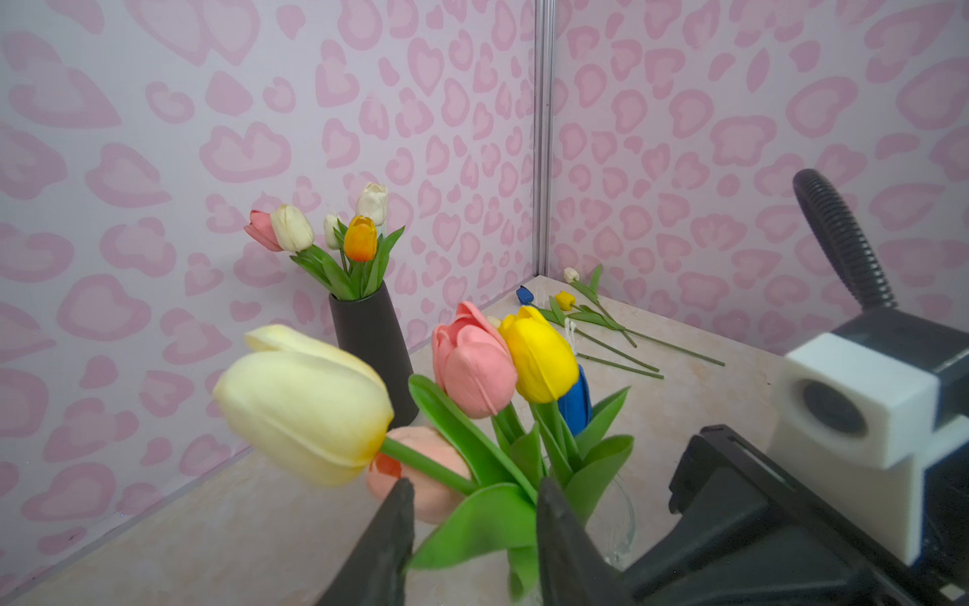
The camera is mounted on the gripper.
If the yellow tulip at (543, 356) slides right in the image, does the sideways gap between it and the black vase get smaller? no
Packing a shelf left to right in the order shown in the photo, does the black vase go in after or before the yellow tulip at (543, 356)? before
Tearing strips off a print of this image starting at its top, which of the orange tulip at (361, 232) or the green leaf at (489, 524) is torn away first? the orange tulip
